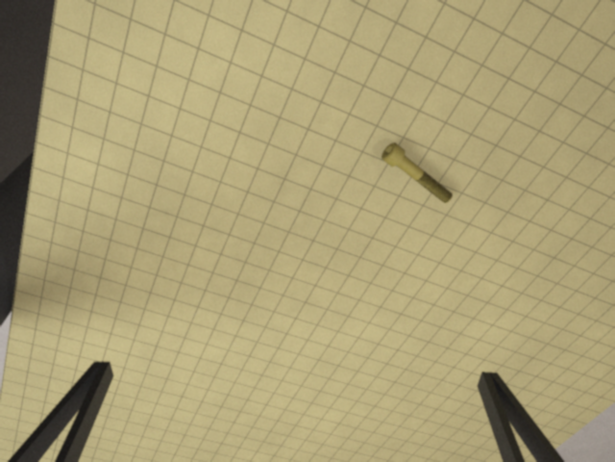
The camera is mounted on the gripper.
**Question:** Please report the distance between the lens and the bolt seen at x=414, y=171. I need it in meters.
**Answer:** About 0.361 meters.

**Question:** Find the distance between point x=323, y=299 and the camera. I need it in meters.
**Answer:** About 0.449 meters.

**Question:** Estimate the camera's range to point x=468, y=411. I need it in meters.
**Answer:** About 0.548 meters.

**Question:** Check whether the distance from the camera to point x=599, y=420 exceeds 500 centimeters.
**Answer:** No.

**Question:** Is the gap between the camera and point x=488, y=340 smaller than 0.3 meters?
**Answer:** No.

